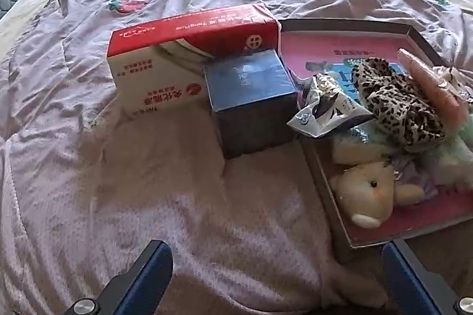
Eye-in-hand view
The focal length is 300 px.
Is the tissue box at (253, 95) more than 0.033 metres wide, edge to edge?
yes
